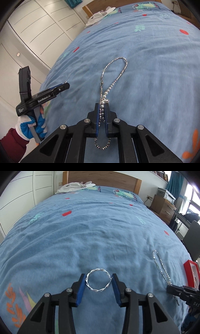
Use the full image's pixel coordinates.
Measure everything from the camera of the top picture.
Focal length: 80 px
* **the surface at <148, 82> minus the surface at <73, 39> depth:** -115.2cm
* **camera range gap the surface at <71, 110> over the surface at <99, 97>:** 2.8cm
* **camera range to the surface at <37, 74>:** 119.5cm
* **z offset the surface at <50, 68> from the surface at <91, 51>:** 70.5cm
